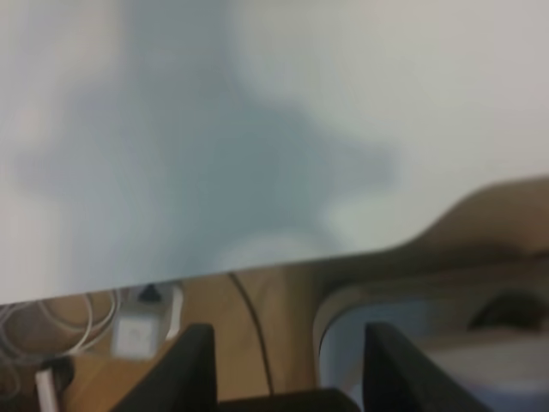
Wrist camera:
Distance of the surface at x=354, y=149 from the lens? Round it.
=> 27 centimetres.
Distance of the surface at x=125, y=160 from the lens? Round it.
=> 28 centimetres.
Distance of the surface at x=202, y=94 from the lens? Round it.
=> 27 centimetres.
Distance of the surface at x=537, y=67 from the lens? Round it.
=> 27 centimetres.
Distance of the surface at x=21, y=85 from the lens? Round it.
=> 27 centimetres.
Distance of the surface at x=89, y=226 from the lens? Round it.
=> 28 centimetres.
